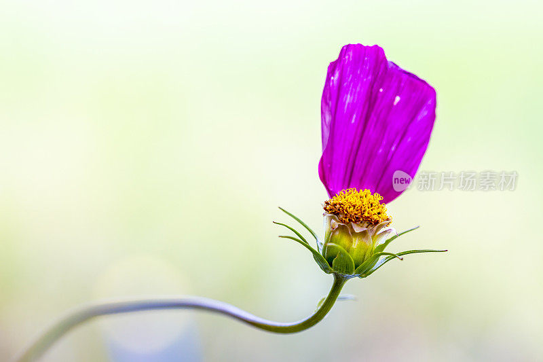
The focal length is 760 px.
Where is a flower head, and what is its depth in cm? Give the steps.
Pixel: (367, 156)
Endpoints: (347, 276), (383, 52)
Span in pixels = sqrt((383 - 347)^2 + (276 - 52)^2) = 227 px
True span: about 3.7 cm
Distance = focal length * true span / span in pixels = 760 * 3.7 / 227 = 12.4 cm
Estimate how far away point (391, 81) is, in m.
0.125
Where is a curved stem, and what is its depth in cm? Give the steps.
Pixel: (174, 303)
Endpoints: (17, 358), (334, 301)
Span in pixels = sqrt((334 - 17)^2 + (358 - 301)^2) = 322 px
True span: about 4.9 cm
Distance = focal length * true span / span in pixels = 760 * 4.9 / 322 = 11.6 cm
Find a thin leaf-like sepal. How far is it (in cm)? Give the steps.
Pixel: (391, 258)
Endpoints: (360, 276), (446, 250)
Span in pixels = sqrt((446 - 360)^2 + (276 - 250)^2) = 90 px
True span: about 1.4 cm
Distance = focal length * true span / span in pixels = 760 * 1.4 / 90 = 11.8 cm
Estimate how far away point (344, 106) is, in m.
0.125
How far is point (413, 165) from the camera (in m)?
0.128
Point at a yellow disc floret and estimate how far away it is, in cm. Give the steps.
Pixel: (358, 207)
Endpoints: (324, 202), (391, 219)
Span in pixels = sqrt((391 - 324)^2 + (219 - 202)^2) = 69 px
True span: about 1.1 cm
Distance = focal length * true span / span in pixels = 760 * 1.1 / 69 = 12.1 cm
